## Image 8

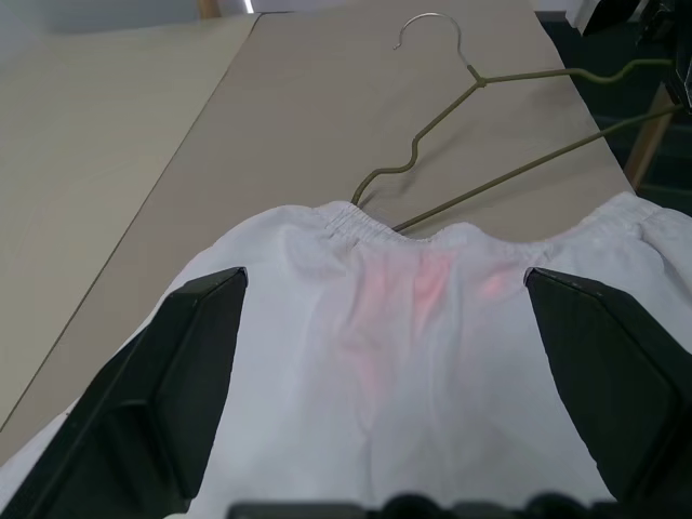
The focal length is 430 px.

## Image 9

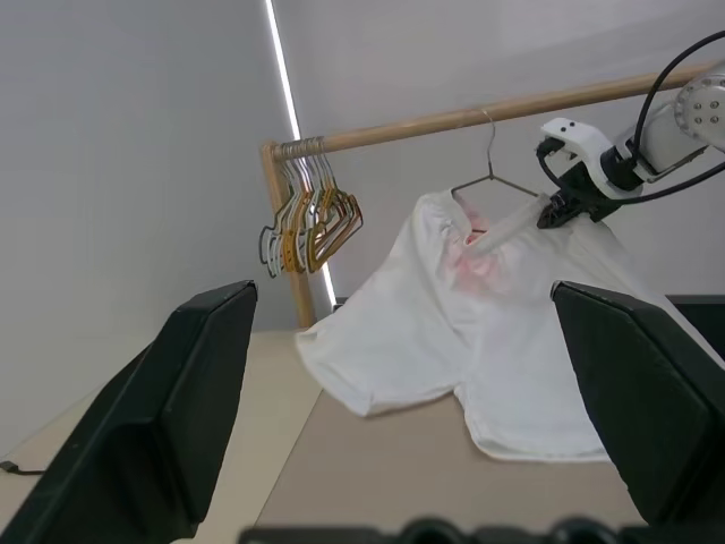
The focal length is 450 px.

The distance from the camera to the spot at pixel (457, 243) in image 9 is 56.7 cm.
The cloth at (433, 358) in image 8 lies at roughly 20.7 cm from the camera.
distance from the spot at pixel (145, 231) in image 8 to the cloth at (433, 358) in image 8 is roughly 24.3 cm
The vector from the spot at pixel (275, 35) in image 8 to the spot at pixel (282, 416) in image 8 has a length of 54.4 cm.
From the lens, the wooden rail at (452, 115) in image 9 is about 71.1 cm away.
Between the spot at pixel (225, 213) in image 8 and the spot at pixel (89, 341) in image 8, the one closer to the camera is the spot at pixel (89, 341) in image 8.
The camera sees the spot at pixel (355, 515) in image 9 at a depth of 36.3 cm.
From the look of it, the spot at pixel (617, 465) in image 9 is 7.9 cm from the camera.
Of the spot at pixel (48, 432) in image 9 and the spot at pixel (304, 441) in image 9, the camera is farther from the spot at pixel (48, 432) in image 9.
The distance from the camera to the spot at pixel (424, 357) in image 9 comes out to 54.5 cm.
